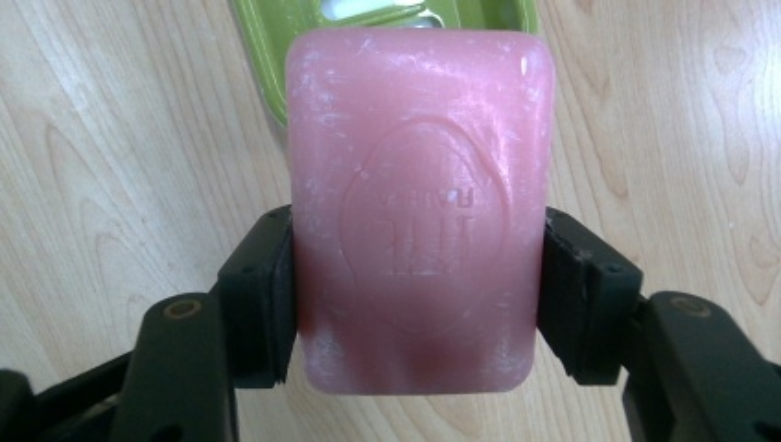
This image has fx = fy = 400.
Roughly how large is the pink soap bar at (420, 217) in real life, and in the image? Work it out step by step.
Real span ≈ 6.7 cm
Edge pixels: (420, 30), (420, 393)
Span in pixels = 393 - 30 = 363 px
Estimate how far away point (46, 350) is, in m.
0.17
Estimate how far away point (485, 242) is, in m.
0.07
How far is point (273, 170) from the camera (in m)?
0.17
